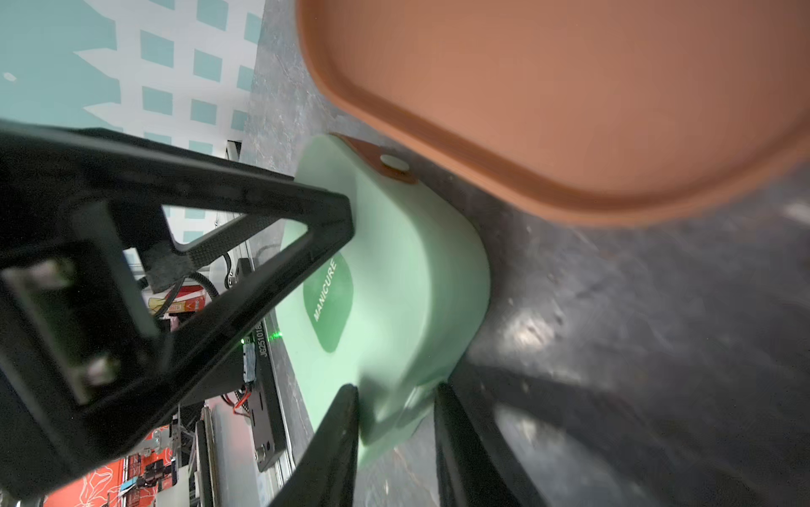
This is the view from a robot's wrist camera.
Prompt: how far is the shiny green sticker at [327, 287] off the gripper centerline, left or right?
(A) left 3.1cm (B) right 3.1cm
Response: (A) left 3.1cm

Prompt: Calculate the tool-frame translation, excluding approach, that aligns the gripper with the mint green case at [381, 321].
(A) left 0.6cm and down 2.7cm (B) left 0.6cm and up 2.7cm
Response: (B) left 0.6cm and up 2.7cm

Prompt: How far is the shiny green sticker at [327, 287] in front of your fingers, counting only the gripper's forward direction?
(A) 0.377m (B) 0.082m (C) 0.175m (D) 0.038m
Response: (D) 0.038m

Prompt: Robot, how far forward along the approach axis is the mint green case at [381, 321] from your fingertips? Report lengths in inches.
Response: 0.4in

